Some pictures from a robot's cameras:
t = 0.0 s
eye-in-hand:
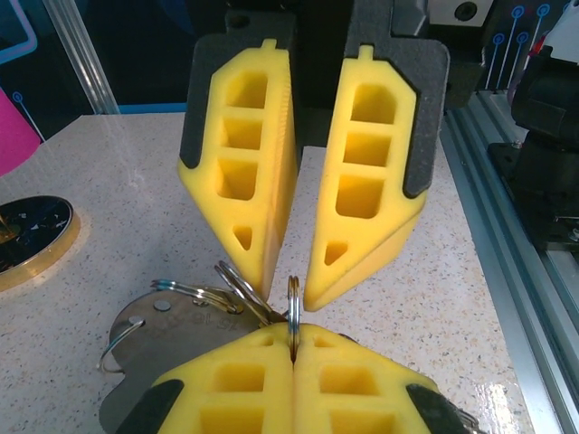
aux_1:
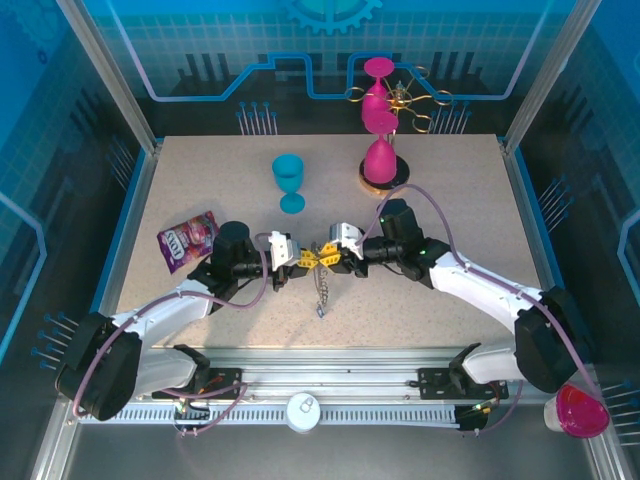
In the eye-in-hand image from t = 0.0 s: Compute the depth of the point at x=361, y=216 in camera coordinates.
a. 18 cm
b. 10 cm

b

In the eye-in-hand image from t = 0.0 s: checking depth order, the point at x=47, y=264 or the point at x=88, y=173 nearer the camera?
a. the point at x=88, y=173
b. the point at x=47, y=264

b

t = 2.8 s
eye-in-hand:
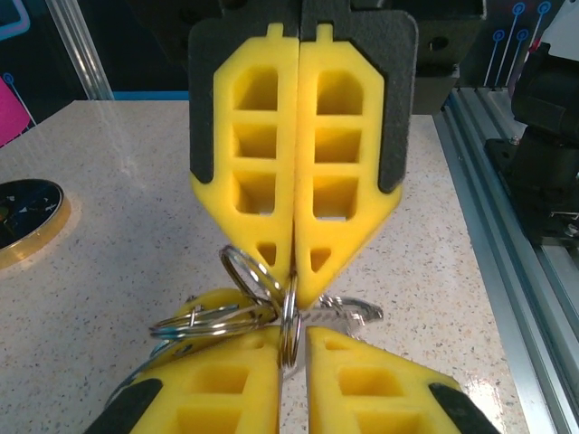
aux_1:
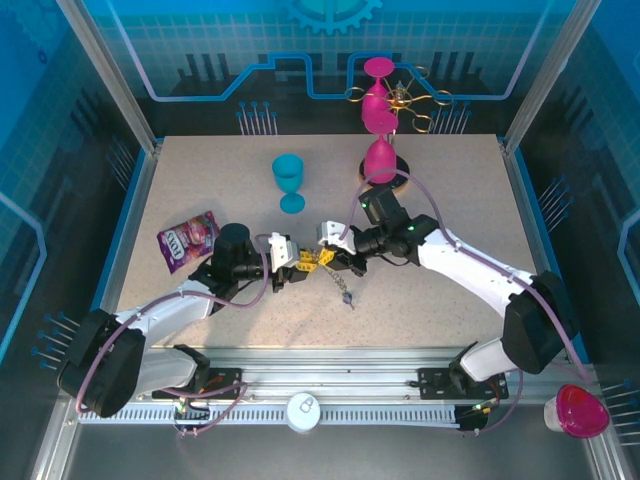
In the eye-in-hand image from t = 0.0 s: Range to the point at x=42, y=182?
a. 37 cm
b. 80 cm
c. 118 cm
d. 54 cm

d

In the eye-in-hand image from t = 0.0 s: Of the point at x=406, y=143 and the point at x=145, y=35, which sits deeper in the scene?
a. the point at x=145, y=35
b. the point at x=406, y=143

a

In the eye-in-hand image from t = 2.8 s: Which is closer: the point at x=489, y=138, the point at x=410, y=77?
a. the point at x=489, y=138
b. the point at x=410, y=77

b

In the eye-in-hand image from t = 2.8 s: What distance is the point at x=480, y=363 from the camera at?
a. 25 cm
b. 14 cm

a

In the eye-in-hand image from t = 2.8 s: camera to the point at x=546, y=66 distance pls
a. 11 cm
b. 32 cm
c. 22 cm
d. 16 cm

b

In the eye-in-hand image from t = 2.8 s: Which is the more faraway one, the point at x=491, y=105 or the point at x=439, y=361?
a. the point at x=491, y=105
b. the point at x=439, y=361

a

